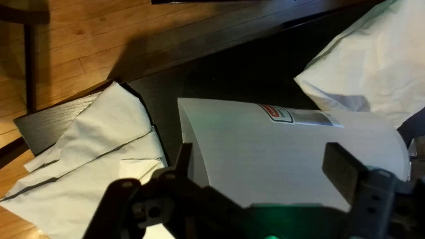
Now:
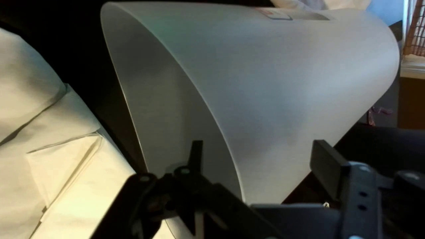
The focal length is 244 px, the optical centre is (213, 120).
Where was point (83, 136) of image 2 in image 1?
[151, 159]
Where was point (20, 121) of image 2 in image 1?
[124, 141]
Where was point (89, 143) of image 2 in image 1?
[153, 163]
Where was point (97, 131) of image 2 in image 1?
[160, 158]
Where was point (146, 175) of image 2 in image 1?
on the gripper
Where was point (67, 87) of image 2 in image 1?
[152, 128]
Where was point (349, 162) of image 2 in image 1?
on the gripper
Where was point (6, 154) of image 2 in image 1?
[112, 157]
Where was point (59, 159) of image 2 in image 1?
[135, 168]
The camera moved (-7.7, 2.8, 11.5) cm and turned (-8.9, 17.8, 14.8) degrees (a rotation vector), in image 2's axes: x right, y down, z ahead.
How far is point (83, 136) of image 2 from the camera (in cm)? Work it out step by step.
Same point in image 1: (151, 159)
Lens distortion: small
Without the rotation = (151, 159) rotated by (8.9, -17.8, -14.8) degrees = (72, 150)
Parallax in y = 150 - 136 = 14 px
Pixels from centre = 150 - 120 = 30 px
Depth = (focal length × move down - pixels from centre × move ahead) / parallax = (244 × 2.8 - 30 × 11.5) / 14 = (683.2 - 345) / 14 = 338.2 / 14 = 24.2 cm
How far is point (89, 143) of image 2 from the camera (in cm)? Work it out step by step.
Same point in image 1: (153, 163)
Lens distortion: small
Without the rotation = (153, 163) rotated by (8.9, -17.8, -14.8) degrees = (76, 154)
Parallax in x = 76 - 89 = -13 px
Pixels from centre = 76 - 213 = -137 px
Depth = (focal length × move right - pixels from centre × move ahead) / parallax = (244 × (-7.7) - (-137) × 11.5) / (-13) = (-1878.8 - (-1575.5)) / (-13) = -303.3 / (-13) = 23.3 cm
